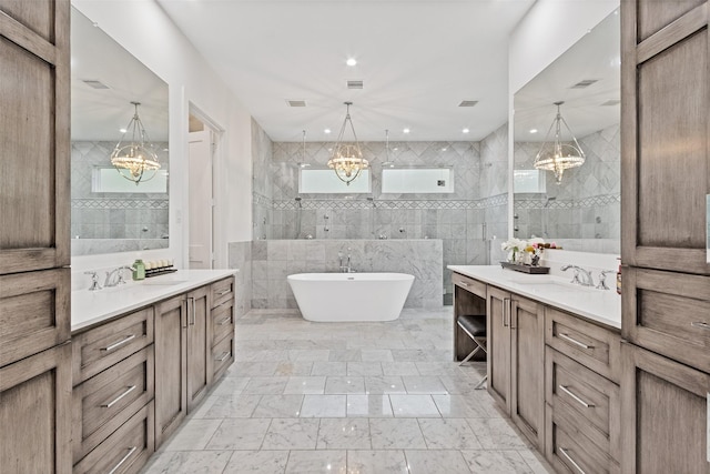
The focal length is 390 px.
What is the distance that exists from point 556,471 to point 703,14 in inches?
73.5

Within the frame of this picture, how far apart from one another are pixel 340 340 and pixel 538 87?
3.07 m

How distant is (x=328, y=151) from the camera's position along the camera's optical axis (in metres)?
7.41

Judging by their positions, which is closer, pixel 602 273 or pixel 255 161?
pixel 602 273

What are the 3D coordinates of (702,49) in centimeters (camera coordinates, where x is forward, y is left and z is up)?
(101, -91, 49)

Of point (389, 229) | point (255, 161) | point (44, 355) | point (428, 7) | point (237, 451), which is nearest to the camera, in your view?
point (44, 355)

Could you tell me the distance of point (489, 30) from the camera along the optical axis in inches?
134

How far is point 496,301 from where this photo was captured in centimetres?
257

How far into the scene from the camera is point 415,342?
4.20 meters

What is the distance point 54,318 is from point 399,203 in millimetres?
6502

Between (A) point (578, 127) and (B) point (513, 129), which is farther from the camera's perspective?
(B) point (513, 129)

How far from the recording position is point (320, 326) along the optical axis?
16.1ft

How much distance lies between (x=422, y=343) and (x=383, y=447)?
6.93 ft

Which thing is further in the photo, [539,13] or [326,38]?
[326,38]

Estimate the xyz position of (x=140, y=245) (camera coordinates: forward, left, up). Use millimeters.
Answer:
(2770, 1531, -63)

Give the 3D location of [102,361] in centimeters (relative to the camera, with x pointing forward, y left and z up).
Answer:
(155, 101, -50)

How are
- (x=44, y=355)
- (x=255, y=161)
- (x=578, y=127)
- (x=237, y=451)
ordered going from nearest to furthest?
(x=44, y=355)
(x=237, y=451)
(x=578, y=127)
(x=255, y=161)

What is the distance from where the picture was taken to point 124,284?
2.46m

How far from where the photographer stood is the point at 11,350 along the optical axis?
999 millimetres

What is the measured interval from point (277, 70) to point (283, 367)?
3.07m

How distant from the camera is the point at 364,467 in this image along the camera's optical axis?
1.94m

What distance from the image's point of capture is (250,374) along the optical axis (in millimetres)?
3244

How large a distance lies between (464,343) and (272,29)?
129 inches
